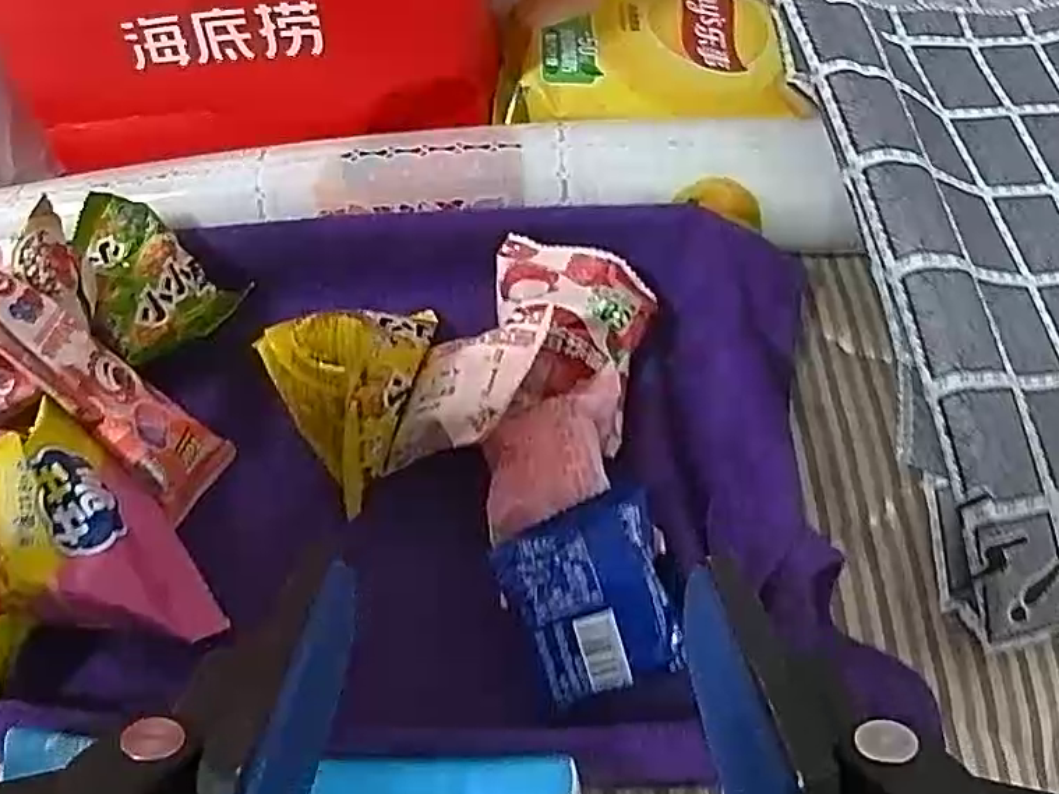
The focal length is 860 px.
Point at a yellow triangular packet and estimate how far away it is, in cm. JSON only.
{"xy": [348, 385], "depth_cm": 26.6}
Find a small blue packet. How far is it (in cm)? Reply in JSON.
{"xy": [585, 595], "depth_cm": 23.8}
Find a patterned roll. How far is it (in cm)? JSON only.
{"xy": [362, 176], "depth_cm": 33.2}
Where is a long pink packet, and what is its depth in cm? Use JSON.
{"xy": [83, 385], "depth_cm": 25.6}
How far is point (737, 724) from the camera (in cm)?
9.0
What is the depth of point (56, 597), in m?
0.223
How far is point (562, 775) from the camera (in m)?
0.182
